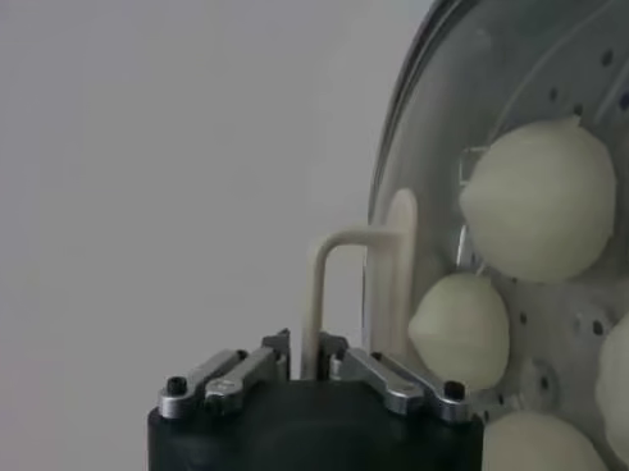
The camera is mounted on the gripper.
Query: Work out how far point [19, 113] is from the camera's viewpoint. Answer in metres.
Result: 0.478 metres.
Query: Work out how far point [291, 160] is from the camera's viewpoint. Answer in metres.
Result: 0.497 metres.
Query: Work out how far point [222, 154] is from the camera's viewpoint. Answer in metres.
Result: 0.491 metres.
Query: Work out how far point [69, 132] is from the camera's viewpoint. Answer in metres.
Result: 0.481 metres.
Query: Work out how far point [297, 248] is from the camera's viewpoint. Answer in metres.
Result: 0.507 metres.
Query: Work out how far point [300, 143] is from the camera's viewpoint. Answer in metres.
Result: 0.495 metres.
